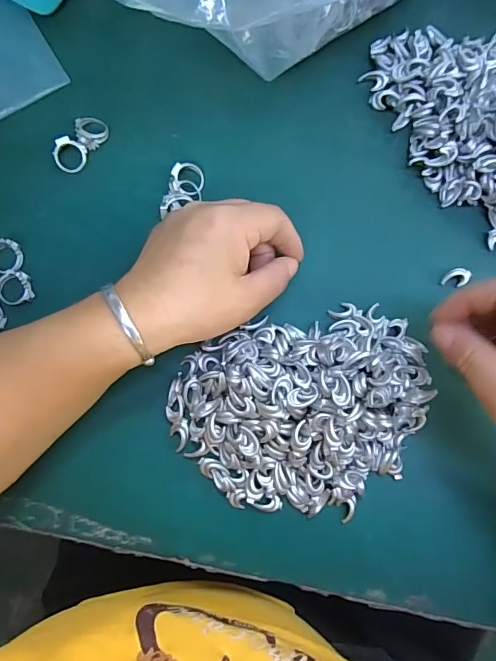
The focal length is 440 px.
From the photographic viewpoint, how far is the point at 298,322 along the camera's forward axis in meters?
0.29

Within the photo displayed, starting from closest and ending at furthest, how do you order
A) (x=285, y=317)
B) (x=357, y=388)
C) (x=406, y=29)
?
(x=357, y=388) < (x=285, y=317) < (x=406, y=29)

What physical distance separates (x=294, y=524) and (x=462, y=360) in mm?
141

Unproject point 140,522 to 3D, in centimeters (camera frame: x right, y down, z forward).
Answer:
(-6.8, 12.2, 27.5)

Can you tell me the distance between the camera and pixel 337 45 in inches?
12.65

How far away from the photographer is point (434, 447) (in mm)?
287

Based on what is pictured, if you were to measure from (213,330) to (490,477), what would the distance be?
8.00 inches

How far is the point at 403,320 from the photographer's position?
0.30 m

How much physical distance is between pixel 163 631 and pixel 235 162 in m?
0.28

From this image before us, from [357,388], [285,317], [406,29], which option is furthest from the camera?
[406,29]

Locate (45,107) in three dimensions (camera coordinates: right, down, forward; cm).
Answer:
(-13.8, -15.2, 30.7)

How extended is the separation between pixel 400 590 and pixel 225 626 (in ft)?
0.38

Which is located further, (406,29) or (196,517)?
(406,29)

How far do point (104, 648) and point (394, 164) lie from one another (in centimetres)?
32.8

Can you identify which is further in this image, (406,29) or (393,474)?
(406,29)

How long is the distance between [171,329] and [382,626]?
12.39 inches

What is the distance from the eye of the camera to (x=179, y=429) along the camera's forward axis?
0.917 feet

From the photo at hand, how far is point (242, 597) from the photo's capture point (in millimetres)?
318

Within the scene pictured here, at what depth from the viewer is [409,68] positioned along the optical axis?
31.7 centimetres

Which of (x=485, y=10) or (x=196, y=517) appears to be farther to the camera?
(x=485, y=10)

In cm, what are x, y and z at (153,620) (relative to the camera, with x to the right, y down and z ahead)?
(-4.6, 14.2, 21.0)

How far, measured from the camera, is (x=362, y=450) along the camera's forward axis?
27.6 centimetres

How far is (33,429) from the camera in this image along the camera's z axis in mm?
232
